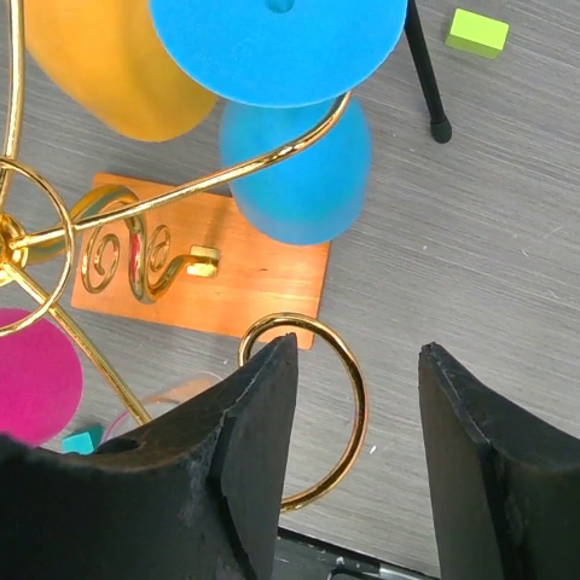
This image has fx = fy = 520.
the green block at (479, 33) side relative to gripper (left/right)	right
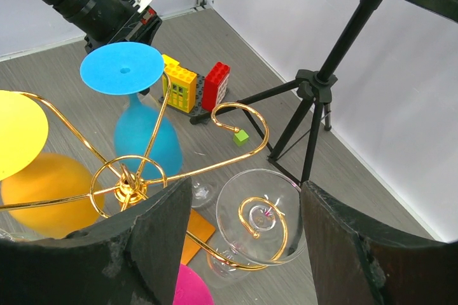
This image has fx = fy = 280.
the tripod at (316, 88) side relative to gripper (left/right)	right
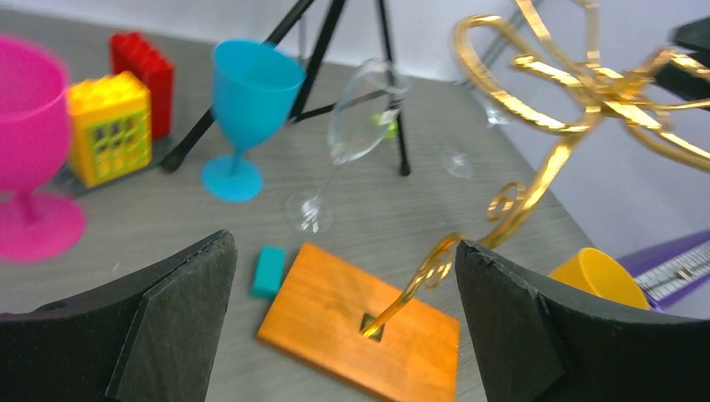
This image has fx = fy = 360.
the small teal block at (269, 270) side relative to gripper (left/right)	left
